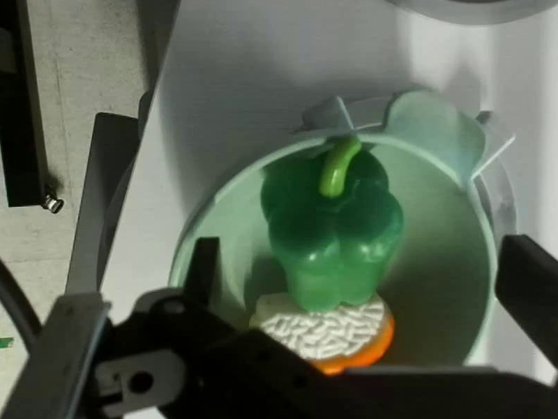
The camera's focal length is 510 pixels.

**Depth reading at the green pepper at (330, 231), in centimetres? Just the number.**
16.2

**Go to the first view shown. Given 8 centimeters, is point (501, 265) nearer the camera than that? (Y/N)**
N

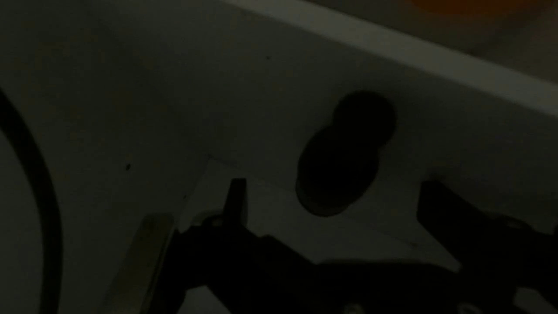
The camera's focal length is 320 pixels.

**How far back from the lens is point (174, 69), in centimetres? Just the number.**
16.7

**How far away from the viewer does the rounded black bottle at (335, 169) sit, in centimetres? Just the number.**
14.2

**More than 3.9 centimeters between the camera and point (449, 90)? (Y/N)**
Y

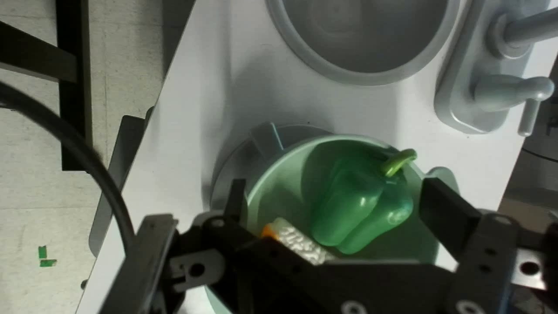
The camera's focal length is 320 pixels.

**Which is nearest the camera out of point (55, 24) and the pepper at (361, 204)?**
pepper at (361, 204)

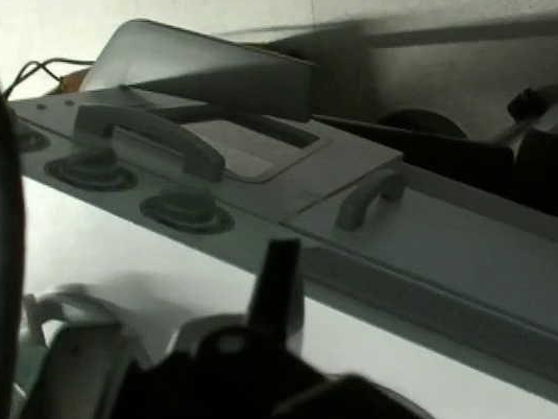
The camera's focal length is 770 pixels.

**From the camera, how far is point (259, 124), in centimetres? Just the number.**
67.5

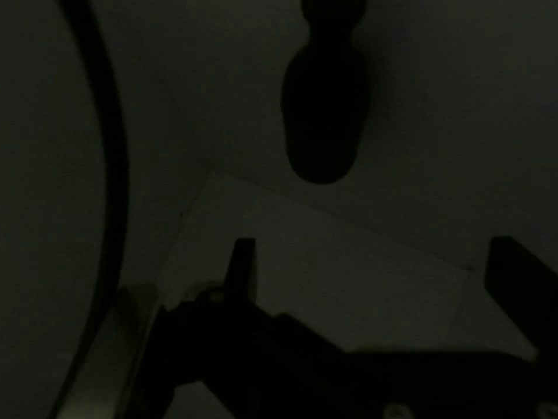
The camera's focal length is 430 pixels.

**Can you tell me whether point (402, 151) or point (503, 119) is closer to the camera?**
point (503, 119)

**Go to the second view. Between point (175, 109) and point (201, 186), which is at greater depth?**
point (201, 186)

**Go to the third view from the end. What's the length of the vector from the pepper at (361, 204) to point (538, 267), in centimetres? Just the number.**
7.1

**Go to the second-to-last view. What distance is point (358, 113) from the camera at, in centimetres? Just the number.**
130.3

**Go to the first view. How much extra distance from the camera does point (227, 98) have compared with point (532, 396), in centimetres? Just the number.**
14.9

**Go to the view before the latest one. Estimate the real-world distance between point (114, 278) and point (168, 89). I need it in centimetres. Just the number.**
27.4

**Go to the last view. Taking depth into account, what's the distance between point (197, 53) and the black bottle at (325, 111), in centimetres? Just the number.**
8.6

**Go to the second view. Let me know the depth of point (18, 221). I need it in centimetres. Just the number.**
15.9

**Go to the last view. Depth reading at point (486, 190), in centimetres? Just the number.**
21.2

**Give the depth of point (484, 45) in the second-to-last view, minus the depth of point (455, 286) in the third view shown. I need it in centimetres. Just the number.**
111.4

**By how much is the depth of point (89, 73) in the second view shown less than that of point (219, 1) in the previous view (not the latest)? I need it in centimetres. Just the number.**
122.5

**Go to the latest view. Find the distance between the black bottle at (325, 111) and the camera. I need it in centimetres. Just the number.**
15.9

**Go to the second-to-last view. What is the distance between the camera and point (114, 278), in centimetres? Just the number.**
47.1

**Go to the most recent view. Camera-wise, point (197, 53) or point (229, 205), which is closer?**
point (197, 53)

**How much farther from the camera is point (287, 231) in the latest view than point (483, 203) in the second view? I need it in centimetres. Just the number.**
21.1

